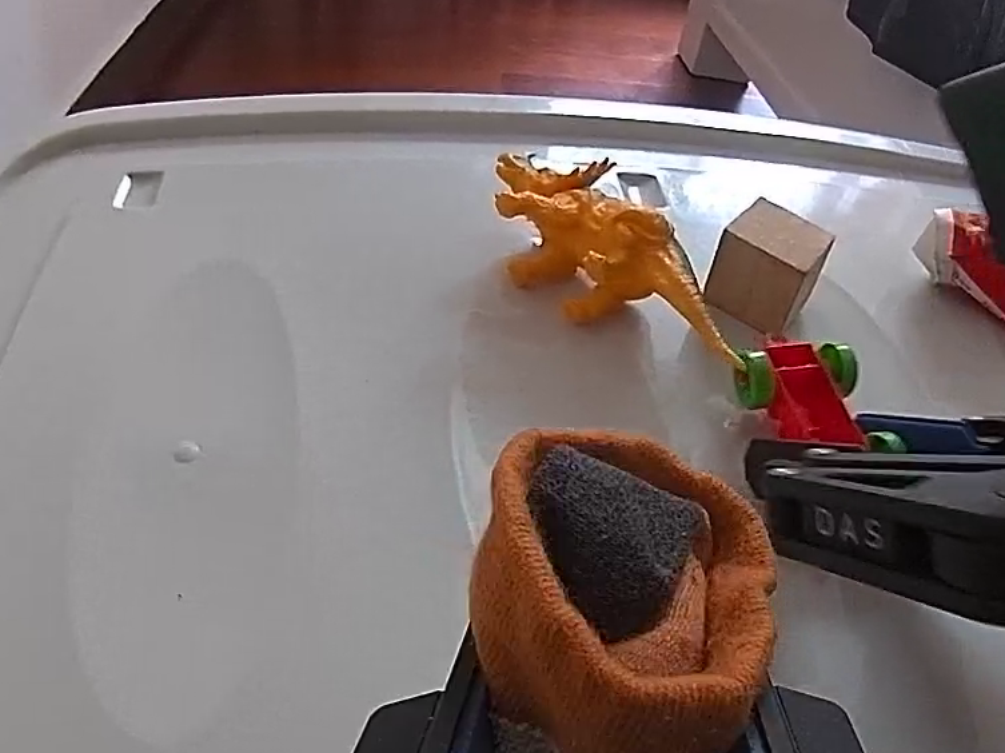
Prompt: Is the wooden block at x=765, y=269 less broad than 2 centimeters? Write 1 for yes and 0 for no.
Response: 0

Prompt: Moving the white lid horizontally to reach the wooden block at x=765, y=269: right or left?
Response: right

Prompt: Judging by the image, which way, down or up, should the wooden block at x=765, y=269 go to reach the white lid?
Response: down

